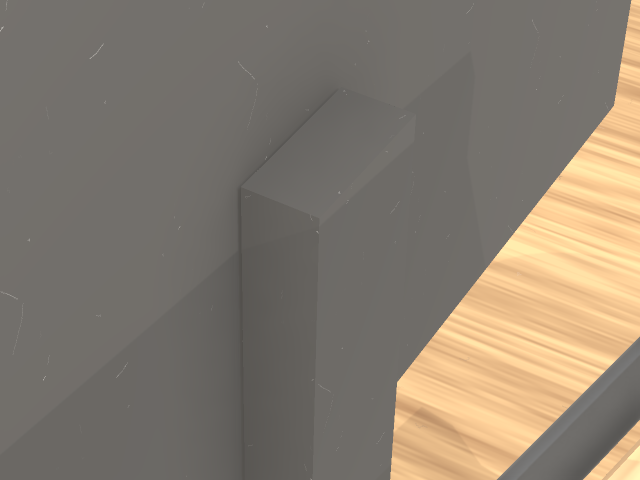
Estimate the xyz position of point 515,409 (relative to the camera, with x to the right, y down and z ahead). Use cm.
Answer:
(9.0, 7.8, 79.3)

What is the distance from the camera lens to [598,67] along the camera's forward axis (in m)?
0.747

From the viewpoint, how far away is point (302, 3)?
466 mm

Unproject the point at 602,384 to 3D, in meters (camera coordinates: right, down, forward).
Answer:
(0.053, 0.027, 0.319)

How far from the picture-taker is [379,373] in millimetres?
550

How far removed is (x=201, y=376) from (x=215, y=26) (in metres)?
0.115

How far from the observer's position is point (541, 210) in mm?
901

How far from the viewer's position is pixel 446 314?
0.681m

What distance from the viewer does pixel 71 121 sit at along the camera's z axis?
0.384 m

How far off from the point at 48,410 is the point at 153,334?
0.046 m

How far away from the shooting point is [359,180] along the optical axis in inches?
18.73

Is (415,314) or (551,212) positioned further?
(551,212)

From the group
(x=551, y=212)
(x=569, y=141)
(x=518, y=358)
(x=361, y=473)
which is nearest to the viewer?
(x=361, y=473)

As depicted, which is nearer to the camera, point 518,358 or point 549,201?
point 518,358

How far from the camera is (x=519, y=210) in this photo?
2.358 feet

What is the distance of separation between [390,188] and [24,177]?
151 millimetres

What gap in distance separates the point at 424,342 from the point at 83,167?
0.967ft

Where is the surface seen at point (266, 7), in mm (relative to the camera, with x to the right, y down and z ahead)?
(-14, -61, 448)

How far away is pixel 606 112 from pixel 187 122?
0.391m

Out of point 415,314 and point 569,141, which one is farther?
point 569,141

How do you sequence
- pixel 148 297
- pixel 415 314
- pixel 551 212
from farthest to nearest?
pixel 551 212
pixel 415 314
pixel 148 297

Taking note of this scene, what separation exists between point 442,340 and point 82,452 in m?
0.399

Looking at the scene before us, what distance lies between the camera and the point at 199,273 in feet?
1.539
